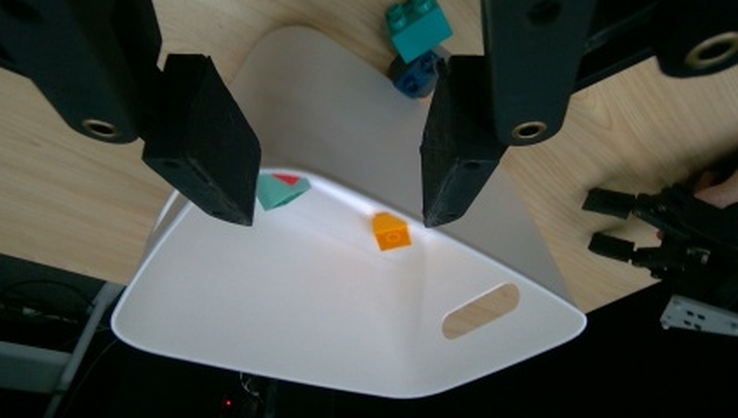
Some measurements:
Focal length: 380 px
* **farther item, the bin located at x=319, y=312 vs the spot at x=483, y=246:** The bin located at x=319, y=312
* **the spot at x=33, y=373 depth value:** 1488 mm
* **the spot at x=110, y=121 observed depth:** 66 mm
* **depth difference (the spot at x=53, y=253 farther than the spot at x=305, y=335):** 83 mm
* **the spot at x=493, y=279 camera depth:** 325 mm
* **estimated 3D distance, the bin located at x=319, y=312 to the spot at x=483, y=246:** 187 mm
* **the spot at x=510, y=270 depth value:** 188 mm
